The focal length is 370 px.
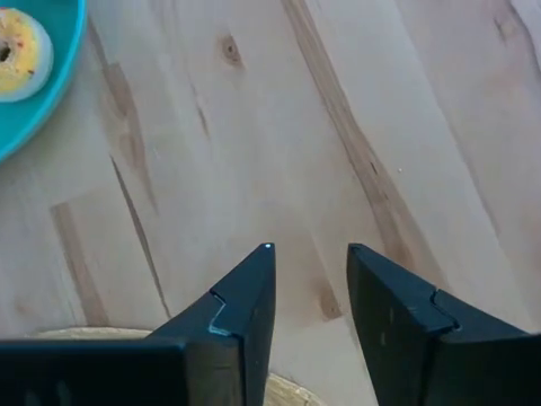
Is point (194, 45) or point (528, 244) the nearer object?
point (528, 244)

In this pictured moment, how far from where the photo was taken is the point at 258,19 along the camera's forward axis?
0.202 metres

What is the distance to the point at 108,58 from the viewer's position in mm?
208

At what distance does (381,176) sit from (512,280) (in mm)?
84

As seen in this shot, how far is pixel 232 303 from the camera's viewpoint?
69mm

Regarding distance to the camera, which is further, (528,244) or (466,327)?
(528,244)

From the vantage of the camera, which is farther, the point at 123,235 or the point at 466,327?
the point at 123,235

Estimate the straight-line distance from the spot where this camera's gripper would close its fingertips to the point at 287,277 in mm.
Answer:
86

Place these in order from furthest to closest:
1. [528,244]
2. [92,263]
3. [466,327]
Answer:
[92,263], [528,244], [466,327]

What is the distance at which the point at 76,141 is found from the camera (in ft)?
0.680

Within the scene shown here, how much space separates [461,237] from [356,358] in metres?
0.082

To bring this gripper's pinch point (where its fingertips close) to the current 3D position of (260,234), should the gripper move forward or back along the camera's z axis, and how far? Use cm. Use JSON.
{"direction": "forward", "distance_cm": 8.6}

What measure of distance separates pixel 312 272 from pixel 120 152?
0.123 m

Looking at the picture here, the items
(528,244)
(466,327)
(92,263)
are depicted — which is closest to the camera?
(466,327)

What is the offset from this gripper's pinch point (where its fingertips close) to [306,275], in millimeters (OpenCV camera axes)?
(4, 19, 82)

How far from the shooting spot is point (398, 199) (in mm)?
189

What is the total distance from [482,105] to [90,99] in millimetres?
213

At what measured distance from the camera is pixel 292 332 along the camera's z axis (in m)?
0.190

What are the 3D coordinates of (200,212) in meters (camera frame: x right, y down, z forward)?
(-0.038, 0.005, 0.198)

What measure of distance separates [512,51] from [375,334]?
183mm

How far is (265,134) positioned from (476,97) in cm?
11.2

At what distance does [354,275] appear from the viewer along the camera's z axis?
96 mm

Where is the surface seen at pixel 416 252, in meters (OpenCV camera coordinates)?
(0.075, 0.025, 0.186)

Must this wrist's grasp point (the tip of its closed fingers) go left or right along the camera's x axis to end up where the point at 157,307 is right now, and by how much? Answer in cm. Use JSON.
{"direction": "left", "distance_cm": 7.4}

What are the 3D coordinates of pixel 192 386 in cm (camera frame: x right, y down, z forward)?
(-0.7, 1.7, 3.5)

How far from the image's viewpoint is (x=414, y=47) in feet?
0.632

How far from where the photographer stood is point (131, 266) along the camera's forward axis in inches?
7.88
